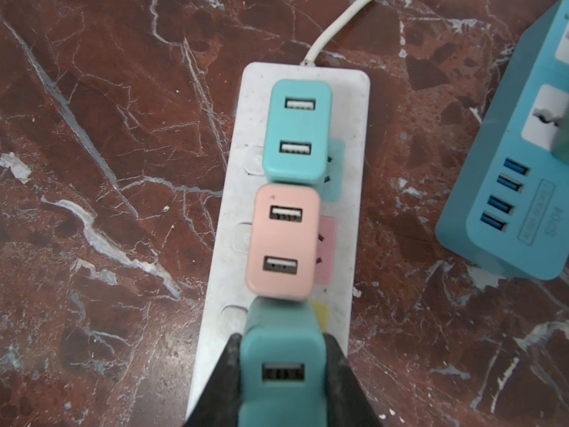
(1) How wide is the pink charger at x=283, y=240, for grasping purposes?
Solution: ~2.5 centimetres
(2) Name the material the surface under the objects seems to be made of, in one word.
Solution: Marble
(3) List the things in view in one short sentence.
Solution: There are a white power strip, teal and pink USB chargers, a blue power strip with USB ports, and dark gripper fingers on a reddish-brown surface.
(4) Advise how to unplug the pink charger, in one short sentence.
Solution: Grip it firmly by its sides and pull it straight out of its socket.
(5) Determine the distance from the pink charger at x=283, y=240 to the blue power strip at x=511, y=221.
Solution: ~12.5 centimetres
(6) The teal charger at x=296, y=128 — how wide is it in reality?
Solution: ~2.5 centimetres
